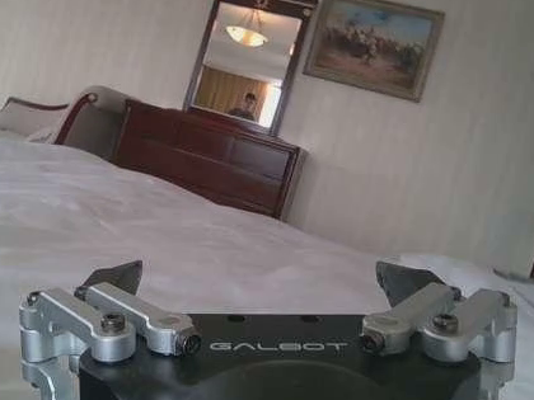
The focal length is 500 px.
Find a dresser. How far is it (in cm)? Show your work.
Position in the image: (240, 169)
Edges: (121, 130), (294, 186)
Apparent size = √((294 − 121)² + (186 − 130)²) = 182 px
Physical size ≈ 116.5 cm
Distance from the camera = focal length × physical size ÷ apparent size = 500 × 116.5 ÷ 182 = 320.1 cm
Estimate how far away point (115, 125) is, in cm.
333.2
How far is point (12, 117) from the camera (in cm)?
378.7
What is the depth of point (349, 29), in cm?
338.2
